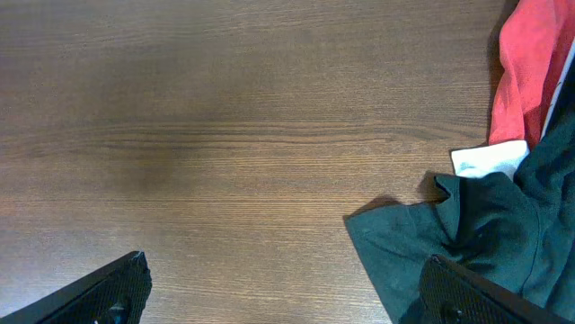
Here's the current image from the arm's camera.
> Left or right: which way must the jaws travel to line up with the red garment near 537,31? Use a full sentence.
For alignment with the red garment near 537,31, the direction of travel is right.
> Would moving the gripper 7 in in its pointing direction leave it still before the red garment near 537,31? Yes or no?
yes
